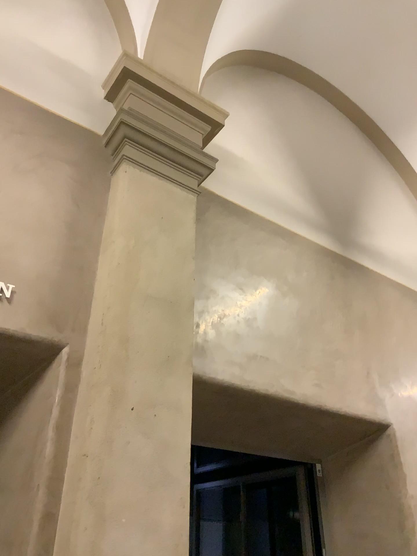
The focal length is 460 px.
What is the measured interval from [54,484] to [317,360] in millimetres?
2012

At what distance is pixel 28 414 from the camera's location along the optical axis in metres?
2.21

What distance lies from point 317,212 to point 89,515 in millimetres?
3229

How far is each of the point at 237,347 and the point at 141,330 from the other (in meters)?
0.82

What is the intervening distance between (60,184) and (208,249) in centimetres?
106

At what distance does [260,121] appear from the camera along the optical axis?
4434 mm

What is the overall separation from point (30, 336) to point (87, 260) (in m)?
0.55

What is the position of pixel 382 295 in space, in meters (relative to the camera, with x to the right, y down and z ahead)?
(1.61, 0.21, 4.28)

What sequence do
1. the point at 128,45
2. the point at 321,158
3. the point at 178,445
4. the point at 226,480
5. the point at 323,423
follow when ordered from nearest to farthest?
1. the point at 178,445
2. the point at 323,423
3. the point at 128,45
4. the point at 226,480
5. the point at 321,158

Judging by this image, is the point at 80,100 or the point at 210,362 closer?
the point at 210,362

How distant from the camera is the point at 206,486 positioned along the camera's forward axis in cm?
445

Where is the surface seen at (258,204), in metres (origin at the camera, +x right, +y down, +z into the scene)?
(0.42, -0.56, 3.79)

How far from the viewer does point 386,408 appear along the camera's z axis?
11.7ft

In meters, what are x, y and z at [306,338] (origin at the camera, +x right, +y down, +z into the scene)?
(0.72, 0.49, 3.39)

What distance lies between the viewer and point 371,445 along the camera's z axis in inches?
139

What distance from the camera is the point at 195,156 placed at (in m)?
3.17

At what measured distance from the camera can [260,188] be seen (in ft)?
12.8

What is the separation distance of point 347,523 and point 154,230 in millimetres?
2579

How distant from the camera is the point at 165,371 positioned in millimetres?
2340

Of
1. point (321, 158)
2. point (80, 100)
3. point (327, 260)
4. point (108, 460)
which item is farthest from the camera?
point (321, 158)

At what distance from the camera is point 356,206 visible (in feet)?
15.9

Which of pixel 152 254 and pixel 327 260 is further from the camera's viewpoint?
pixel 327 260

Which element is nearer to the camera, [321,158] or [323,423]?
[323,423]
